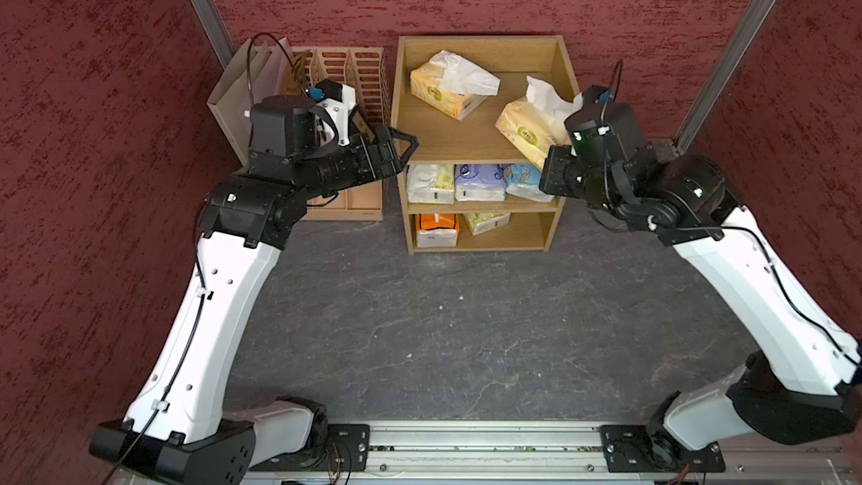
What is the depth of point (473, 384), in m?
0.83
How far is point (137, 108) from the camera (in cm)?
76.6
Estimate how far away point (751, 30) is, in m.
0.98
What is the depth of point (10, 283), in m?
0.55
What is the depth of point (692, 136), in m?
1.23
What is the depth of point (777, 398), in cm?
43.5
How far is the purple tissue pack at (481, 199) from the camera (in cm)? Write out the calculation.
Edge pixels: (455, 201), (507, 197)
Actual span ≈ 10.5 cm
Apparent span = √((507 - 455)² + (201 - 197)²) = 52 px
Focal length ≈ 440 px
Depth = focal length × actual span / apparent span = 440 × 10.5 / 52 = 88.8 cm
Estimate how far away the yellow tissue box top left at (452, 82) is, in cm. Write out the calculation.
Edge pixels: (434, 54), (471, 110)
Actual span ≈ 13.2 cm
Apparent span = √((471 - 434)² + (110 - 54)²) = 67 px
Depth = focal length × actual span / apparent span = 440 × 13.2 / 67 = 86.7 cm
